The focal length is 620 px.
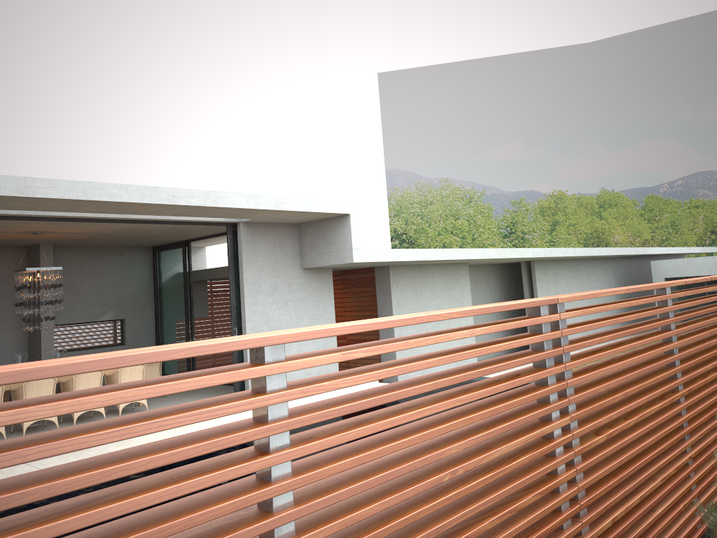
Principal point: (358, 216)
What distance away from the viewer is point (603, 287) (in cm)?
2325

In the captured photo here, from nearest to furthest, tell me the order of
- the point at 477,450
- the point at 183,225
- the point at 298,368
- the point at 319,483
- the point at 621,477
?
the point at 298,368 < the point at 319,483 < the point at 477,450 < the point at 621,477 < the point at 183,225

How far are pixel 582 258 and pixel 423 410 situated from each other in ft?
68.0

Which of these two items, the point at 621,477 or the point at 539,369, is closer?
the point at 539,369

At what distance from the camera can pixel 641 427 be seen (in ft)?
12.5

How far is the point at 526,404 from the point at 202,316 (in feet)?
46.5

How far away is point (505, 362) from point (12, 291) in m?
13.1

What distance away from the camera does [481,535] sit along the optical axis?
2.59 metres

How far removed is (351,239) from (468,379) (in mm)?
9112

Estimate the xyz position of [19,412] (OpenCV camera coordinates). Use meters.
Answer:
(-0.73, 0.42, 1.34)

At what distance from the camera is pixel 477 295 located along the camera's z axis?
1975cm

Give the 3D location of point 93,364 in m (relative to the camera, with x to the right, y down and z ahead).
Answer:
(-0.63, 0.35, 1.47)

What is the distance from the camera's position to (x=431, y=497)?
92.3 inches

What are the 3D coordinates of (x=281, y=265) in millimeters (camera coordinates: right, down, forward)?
(-1531, 951, 12243)

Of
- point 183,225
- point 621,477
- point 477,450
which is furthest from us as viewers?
point 183,225

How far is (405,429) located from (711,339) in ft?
12.9

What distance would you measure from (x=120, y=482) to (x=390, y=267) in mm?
8790

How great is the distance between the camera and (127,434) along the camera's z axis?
150 cm

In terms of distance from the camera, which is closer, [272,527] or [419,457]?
[272,527]

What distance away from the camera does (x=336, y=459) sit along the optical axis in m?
2.02

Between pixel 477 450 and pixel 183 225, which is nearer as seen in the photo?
pixel 477 450

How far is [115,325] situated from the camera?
48.3 feet

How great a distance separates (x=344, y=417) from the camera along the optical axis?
9.13m
